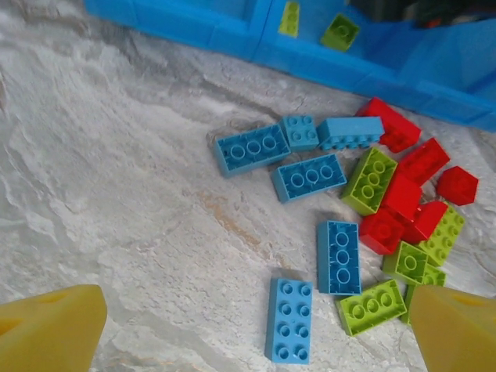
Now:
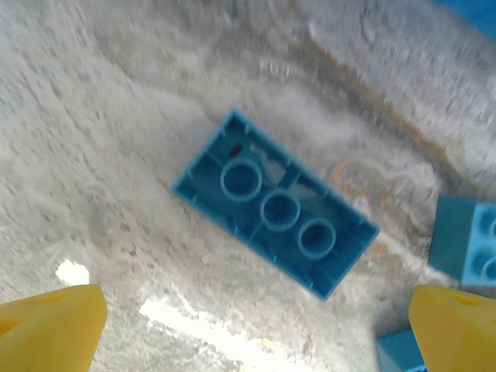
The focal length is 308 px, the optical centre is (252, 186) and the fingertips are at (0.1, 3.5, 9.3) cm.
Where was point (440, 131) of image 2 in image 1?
[266, 102]
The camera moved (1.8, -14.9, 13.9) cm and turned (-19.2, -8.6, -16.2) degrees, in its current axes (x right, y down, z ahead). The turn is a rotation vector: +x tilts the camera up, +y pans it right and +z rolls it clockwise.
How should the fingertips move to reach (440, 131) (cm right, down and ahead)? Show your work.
Match in image 1: (266, 102)
Lens distortion: small
With the camera's turn undone = (266, 102) rotated by (19.2, 8.6, 16.2) degrees = (363, -12)
Shift in y = -12 - 131 = -143 px
Pixels from centre = -12 - 186 = -198 px
Depth = (focal length · move down - pixels from centre · move ahead) / shift = (308 · (-14.9) - (-198) · 13.9) / (-143) = (-4589.2 - (-2752.2)) / (-143) = -1837 / (-143) = 12.8 cm
Right of the camera = (x - centre x) · depth / focal length = (440 - 252) · 12.8 / 308 = 7.8 cm
Down from the camera = (y - centre y) · depth / focal length = (131 - 186) · 12.8 / 308 = -2.3 cm
From the fingertips = (right, down, depth) - fingertips = (7.8, -2.3, 12.8) - (0.1, 3.5, 9.3) = (7.7, -5.8, 3.5) cm
Is that point where the fingertips would close? no
